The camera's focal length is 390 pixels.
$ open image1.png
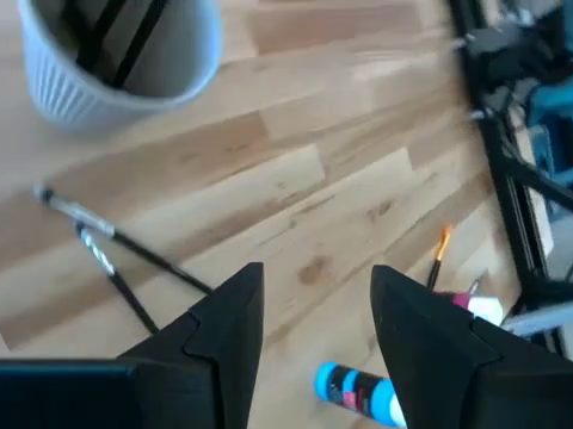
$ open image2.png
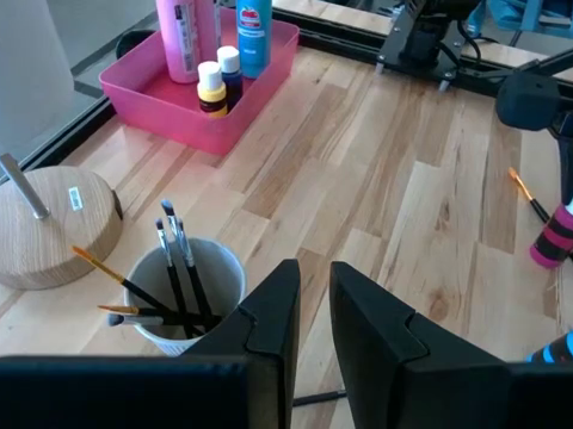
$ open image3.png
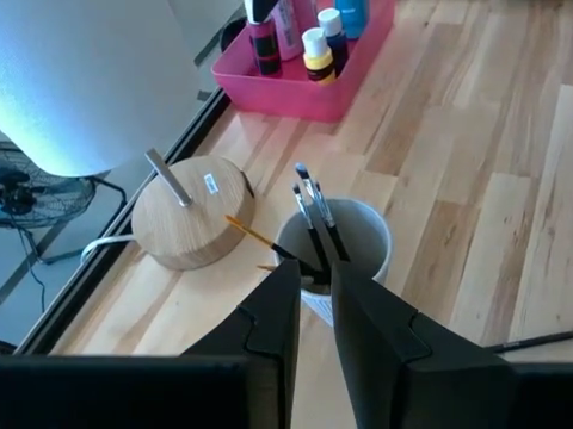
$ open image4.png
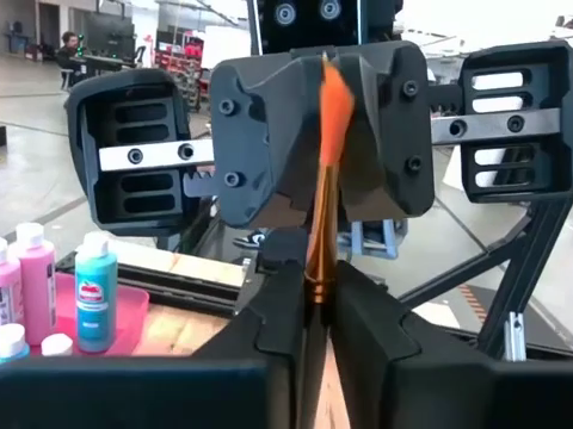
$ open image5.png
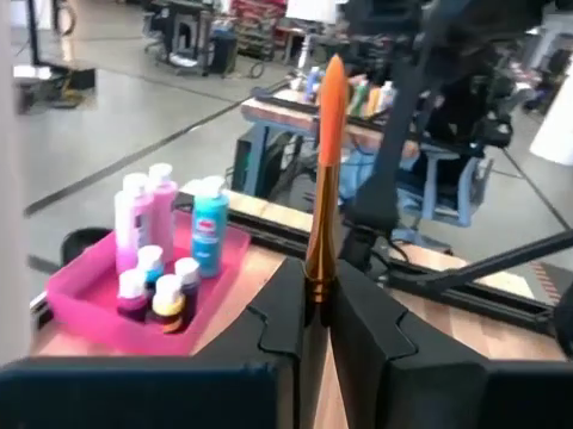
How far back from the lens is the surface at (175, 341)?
The surface at (175, 341) sits about 0.429 metres away.
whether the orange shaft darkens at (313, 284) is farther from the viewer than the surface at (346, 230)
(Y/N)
N.
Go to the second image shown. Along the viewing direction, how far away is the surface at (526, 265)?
I'd estimate 0.424 metres.
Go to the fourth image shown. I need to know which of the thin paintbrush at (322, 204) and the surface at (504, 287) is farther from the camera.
It's the surface at (504, 287).
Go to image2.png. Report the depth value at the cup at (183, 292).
The camera is 0.298 metres from the cup at (183, 292).
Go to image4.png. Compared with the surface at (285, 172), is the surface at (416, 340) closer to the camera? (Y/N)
Y.
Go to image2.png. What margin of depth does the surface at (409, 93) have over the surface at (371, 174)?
0.119 metres behind.
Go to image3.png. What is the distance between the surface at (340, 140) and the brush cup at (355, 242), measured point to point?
Straight line: 0.207 metres.
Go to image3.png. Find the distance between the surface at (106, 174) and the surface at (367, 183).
About 1.866 metres, straight-line.
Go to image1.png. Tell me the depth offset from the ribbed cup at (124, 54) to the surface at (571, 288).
By about 0.390 metres.
